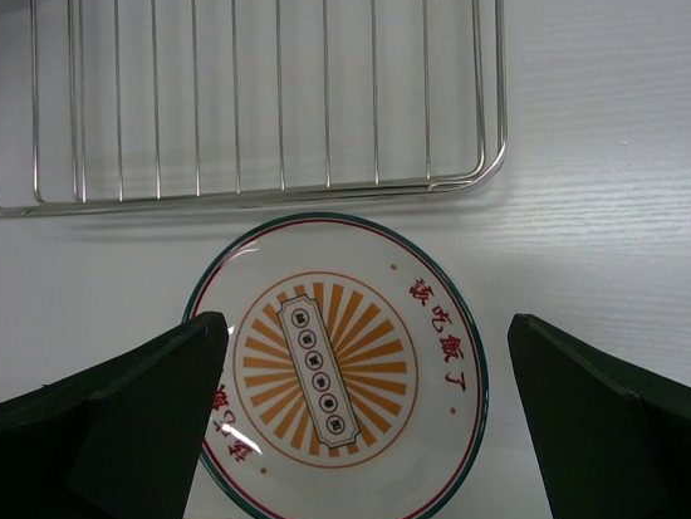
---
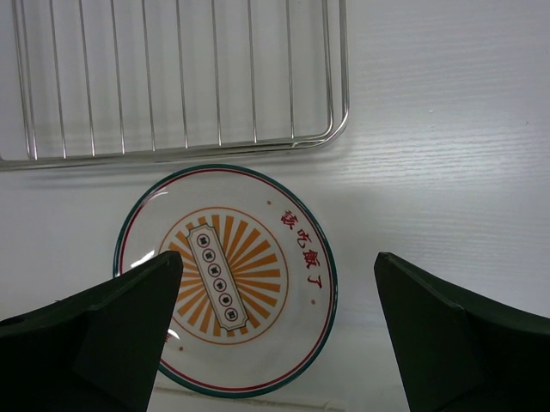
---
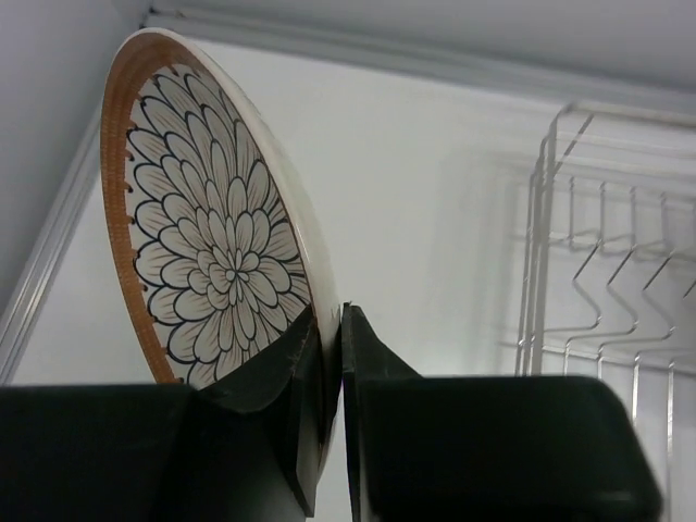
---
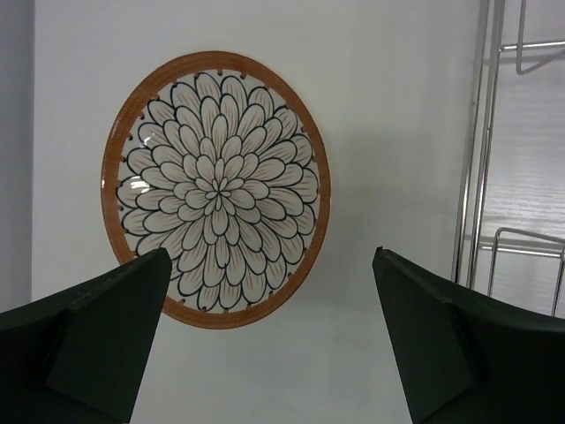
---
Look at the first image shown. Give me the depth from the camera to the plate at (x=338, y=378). The depth of the plate at (x=338, y=378) is 30.8 cm.
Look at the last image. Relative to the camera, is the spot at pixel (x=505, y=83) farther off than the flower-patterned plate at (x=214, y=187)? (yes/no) No
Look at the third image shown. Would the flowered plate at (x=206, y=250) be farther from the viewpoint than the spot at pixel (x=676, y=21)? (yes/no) No
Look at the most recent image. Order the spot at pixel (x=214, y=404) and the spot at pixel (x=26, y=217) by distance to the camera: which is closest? In the depth comparison of the spot at pixel (x=214, y=404) and the spot at pixel (x=26, y=217), the closer one is the spot at pixel (x=214, y=404).
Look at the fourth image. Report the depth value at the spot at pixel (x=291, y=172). The depth at the spot at pixel (x=291, y=172) is 25.4 cm.
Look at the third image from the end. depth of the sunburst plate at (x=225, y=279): From the look of it, the sunburst plate at (x=225, y=279) is 29.5 cm from the camera.
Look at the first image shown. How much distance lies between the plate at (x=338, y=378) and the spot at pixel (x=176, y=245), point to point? The vector from the plate at (x=338, y=378) to the spot at pixel (x=176, y=245) has a length of 14.8 cm.
